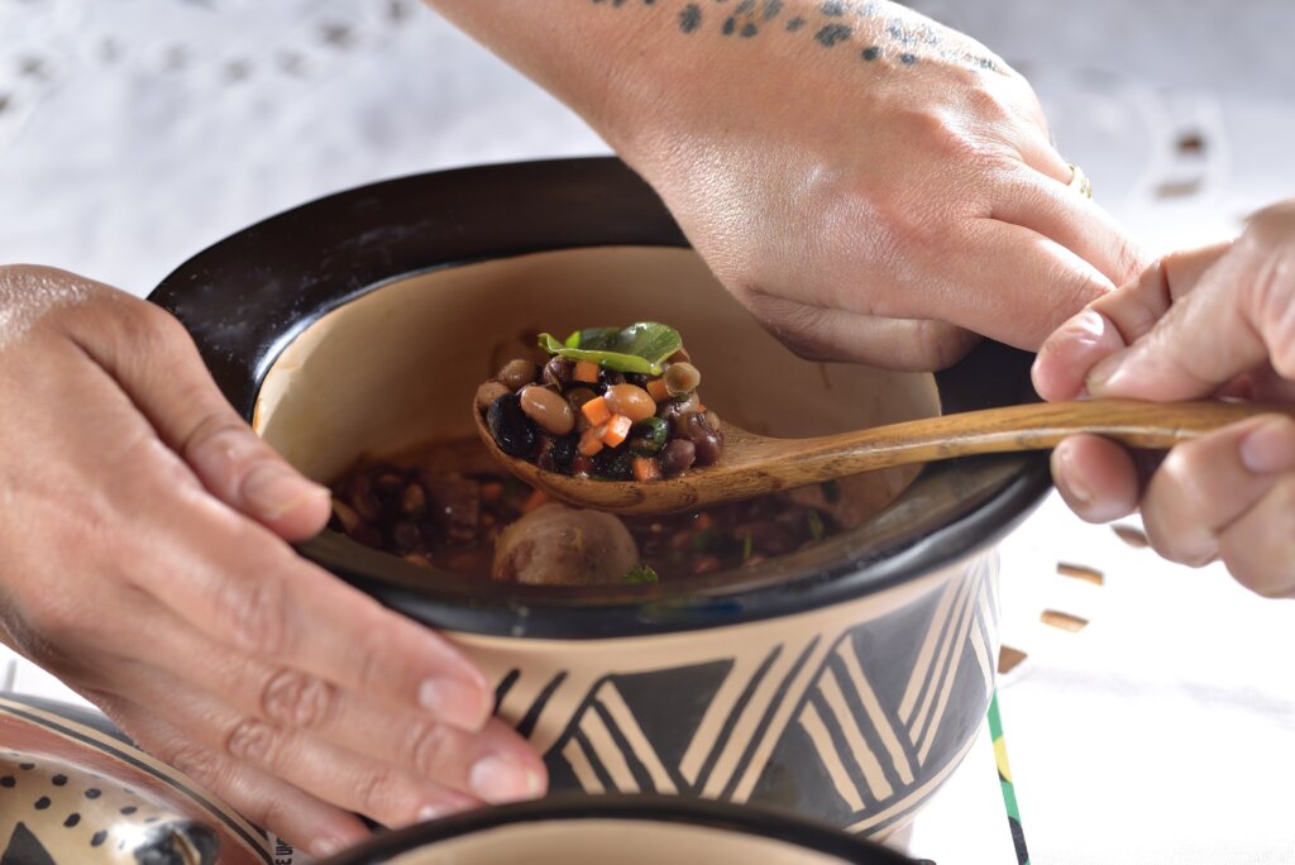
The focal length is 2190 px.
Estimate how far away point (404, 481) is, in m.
0.672
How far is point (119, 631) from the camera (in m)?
0.532
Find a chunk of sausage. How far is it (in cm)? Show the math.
Location: (564, 548)
Edge pixels: (495, 550), (636, 546)
Size in the image = √((636 - 495)² + (550 - 546)²) = 141 px
Actual size ≈ 3.9 cm
Distance = focal length · actual size / size in the image = 2190 · 3.9 / 141 = 60.6 cm
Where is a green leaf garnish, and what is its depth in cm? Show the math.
Location: (619, 347)
Edge pixels: (540, 345), (683, 345)
Size in the image = 683 - 540 = 143 px
Actual size ≈ 4.0 cm
Distance = focal length · actual size / size in the image = 2190 · 4.0 / 143 = 61.3 cm
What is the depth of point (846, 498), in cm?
66.5
